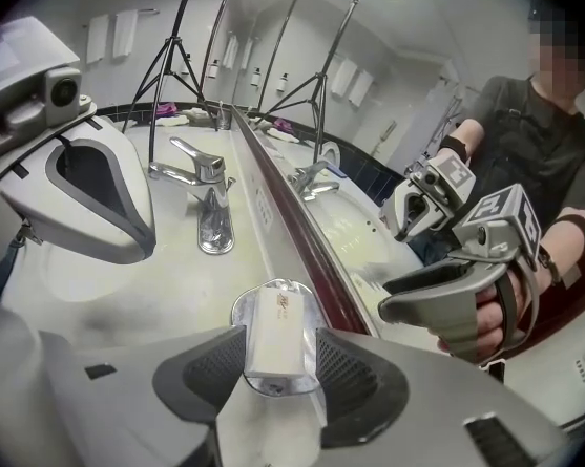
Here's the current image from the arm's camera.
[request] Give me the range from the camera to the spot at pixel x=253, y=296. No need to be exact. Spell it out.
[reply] six inches
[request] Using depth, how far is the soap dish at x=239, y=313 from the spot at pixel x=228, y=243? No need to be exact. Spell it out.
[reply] seven inches
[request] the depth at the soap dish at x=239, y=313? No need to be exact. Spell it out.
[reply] five inches
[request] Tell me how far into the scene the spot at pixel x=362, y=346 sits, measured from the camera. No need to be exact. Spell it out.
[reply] two inches
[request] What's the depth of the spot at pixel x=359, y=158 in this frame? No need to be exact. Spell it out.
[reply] sixty-seven inches
